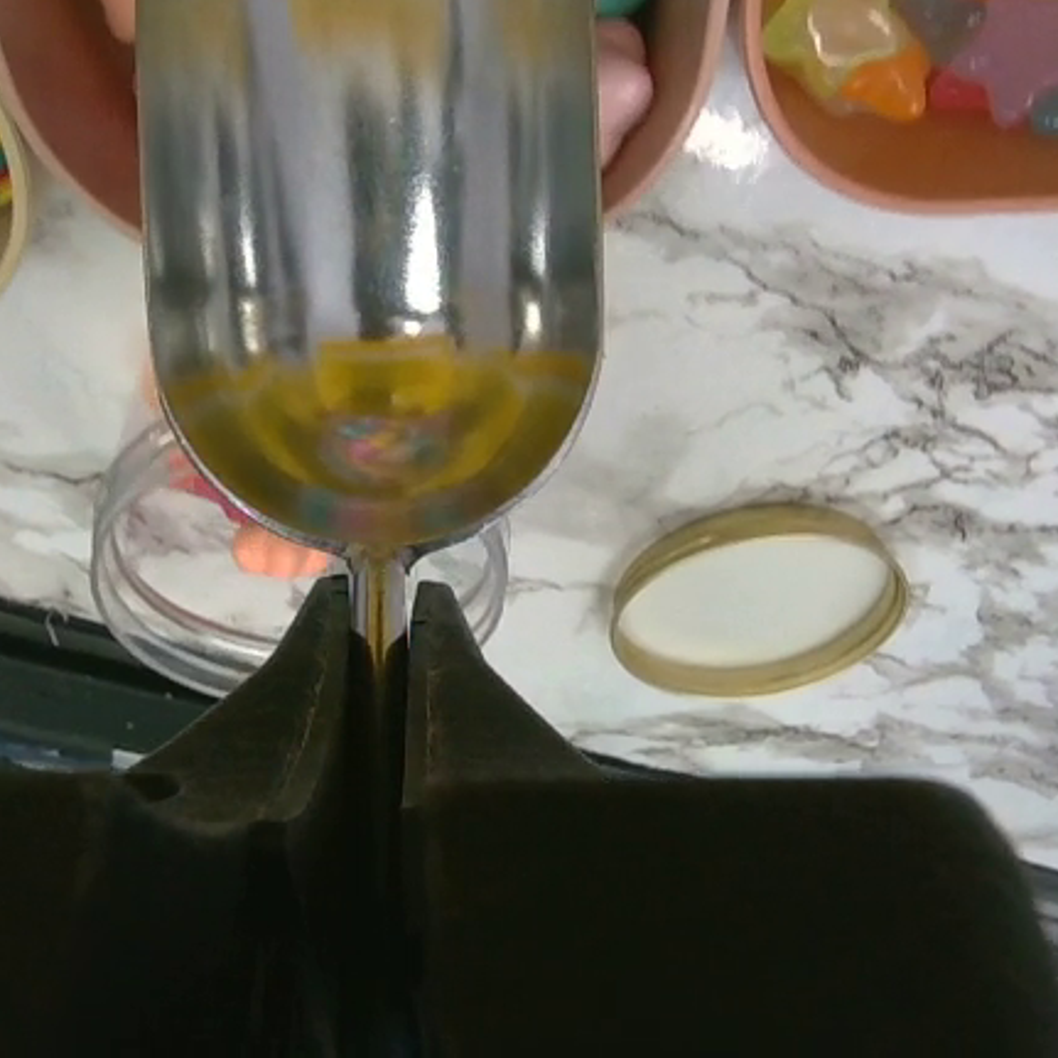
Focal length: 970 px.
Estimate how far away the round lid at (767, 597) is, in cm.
28.6
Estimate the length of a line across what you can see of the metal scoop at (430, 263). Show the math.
Real size: about 5.5 cm
Opposite edges: (149, 273), (601, 258)
Size in pixels = sqrt((601 - 149)^2 + (273 - 258)^2) = 452 px
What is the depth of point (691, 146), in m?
0.19
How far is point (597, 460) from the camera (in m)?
0.25
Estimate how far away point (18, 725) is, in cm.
35.6
